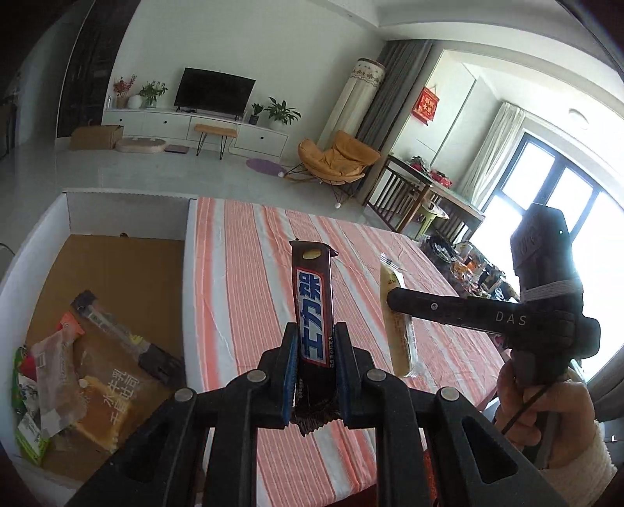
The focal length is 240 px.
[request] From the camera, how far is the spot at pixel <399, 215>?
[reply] 229.2 cm
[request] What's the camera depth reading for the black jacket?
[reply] not in view
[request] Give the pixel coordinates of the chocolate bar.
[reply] <314, 307>
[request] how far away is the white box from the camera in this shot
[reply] 34.7 cm
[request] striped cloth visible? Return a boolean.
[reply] true
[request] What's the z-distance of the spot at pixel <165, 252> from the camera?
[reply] 41.0 cm
